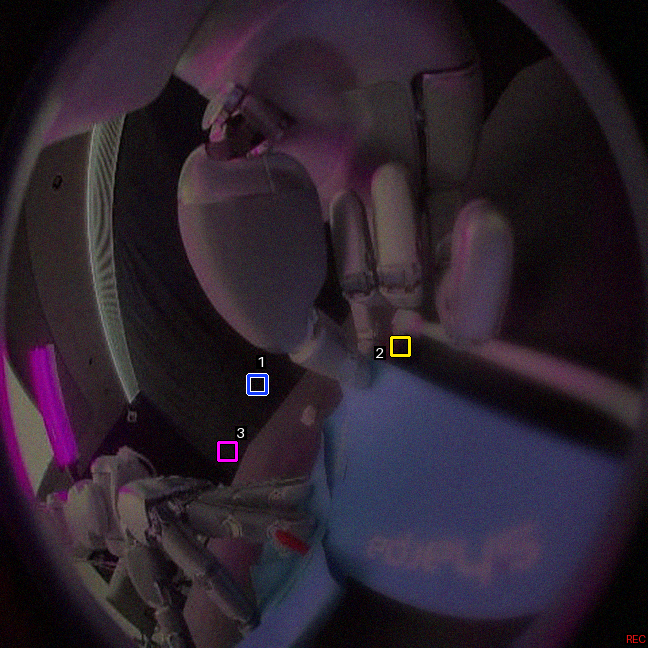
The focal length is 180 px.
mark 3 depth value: 1.53 metres
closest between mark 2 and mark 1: Mark 2
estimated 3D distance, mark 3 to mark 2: 2.03 metres
